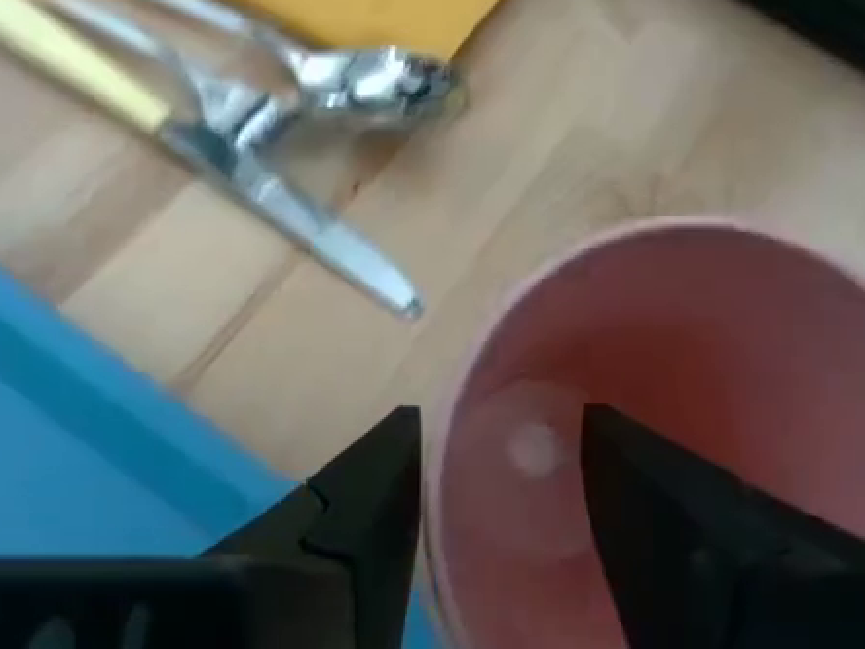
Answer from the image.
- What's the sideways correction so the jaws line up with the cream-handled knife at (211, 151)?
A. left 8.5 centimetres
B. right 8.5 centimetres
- A
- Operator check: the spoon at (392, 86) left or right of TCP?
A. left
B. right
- A
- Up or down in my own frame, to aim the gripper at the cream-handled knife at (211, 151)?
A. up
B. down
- A
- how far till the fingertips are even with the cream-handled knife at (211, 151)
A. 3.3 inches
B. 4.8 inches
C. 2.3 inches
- B
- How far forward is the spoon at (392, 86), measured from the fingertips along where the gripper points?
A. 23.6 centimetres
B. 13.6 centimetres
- B
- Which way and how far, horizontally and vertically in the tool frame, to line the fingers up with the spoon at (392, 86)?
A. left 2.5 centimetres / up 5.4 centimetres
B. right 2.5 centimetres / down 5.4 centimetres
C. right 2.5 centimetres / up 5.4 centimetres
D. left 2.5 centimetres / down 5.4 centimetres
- A
